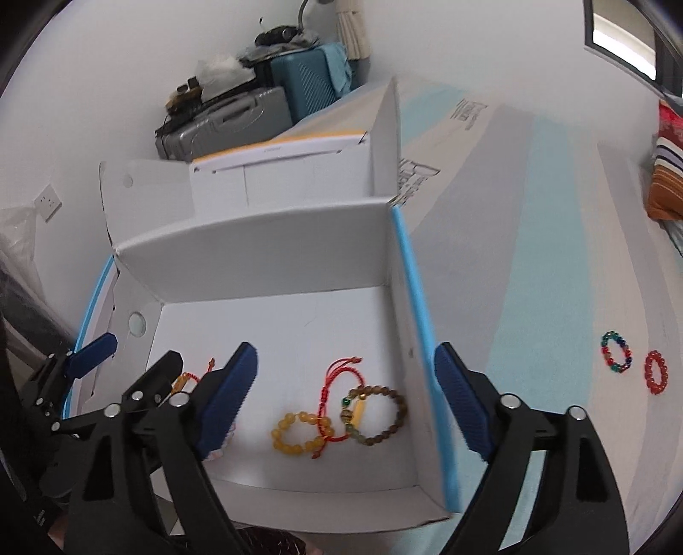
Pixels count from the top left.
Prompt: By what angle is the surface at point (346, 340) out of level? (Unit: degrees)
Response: 2°.

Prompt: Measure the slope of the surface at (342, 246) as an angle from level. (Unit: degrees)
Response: 88°.

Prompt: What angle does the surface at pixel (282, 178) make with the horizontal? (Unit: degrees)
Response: 59°.

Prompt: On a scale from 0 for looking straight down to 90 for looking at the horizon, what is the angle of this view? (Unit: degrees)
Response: 40°.

